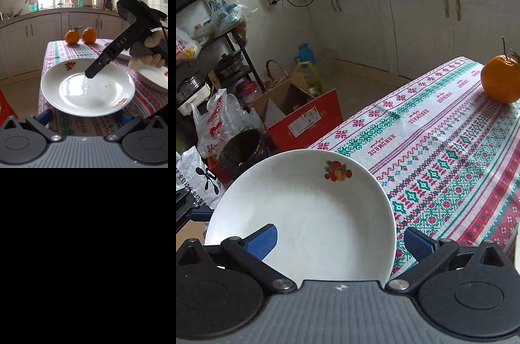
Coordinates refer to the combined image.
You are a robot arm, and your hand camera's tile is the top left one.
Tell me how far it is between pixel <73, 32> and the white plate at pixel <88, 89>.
36.5 cm.
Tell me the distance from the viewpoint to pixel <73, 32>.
43.4 cm.
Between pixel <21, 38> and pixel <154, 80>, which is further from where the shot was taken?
Pixel <21, 38>.
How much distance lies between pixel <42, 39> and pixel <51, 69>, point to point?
96.0 cm.
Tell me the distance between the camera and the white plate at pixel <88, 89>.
19.6 cm.
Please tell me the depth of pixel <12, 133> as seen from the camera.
5.1 cm.
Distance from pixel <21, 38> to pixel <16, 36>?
6.4 cm.
